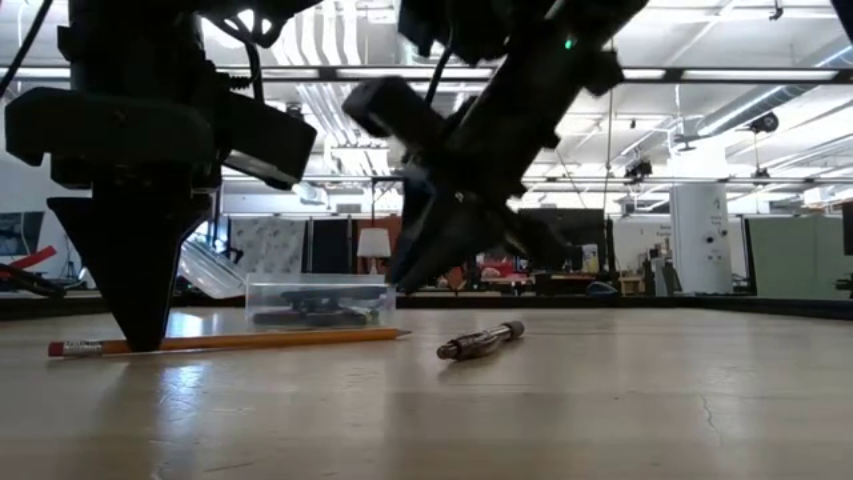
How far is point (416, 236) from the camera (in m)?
0.269
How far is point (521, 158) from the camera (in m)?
0.279
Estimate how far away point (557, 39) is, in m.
0.280
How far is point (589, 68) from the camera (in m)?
0.292
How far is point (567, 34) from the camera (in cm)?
28.0
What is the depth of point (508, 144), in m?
0.272
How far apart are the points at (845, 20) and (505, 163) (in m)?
0.361
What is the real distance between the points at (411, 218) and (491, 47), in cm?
12.7
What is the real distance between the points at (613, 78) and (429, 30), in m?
0.130
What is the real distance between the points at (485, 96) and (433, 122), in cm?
6.1
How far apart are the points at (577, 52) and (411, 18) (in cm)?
11.3
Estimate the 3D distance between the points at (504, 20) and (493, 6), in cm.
1.3
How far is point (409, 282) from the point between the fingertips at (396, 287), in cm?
1.0
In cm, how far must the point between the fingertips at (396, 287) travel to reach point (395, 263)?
1.7
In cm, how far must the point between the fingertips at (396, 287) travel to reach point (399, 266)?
1.9
